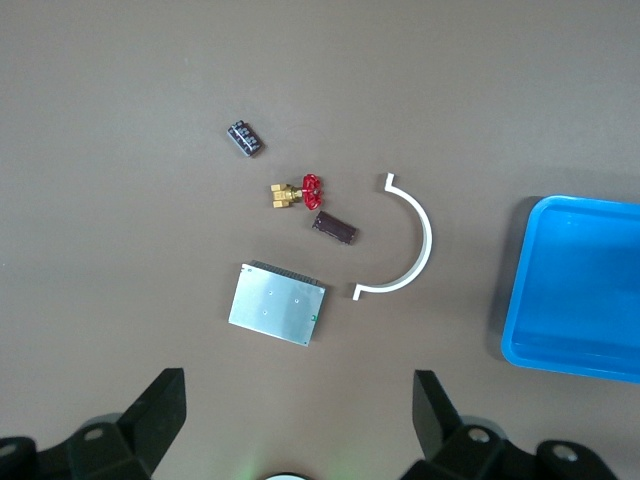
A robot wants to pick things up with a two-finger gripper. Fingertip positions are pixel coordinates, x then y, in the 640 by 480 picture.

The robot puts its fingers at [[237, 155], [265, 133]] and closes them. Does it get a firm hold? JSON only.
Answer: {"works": true}

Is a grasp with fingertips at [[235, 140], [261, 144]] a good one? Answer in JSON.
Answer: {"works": false, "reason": "finger_hits_object"}

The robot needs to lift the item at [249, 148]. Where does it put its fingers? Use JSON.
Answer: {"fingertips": [[235, 149], [258, 129]]}

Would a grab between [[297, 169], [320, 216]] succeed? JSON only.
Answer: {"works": true}

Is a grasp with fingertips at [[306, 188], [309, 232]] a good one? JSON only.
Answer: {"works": false, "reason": "finger_hits_object"}

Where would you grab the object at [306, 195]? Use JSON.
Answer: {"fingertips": [[298, 192], [326, 191]]}

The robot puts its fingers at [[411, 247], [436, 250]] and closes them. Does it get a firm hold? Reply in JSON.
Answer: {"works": true}

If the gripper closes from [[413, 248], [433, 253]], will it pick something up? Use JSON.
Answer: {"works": true}

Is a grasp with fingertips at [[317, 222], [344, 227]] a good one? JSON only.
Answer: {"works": false, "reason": "too_narrow"}

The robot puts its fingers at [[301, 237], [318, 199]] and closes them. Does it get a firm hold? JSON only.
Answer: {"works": false, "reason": "slips"}

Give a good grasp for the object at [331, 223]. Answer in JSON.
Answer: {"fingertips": [[328, 239], [341, 213]]}

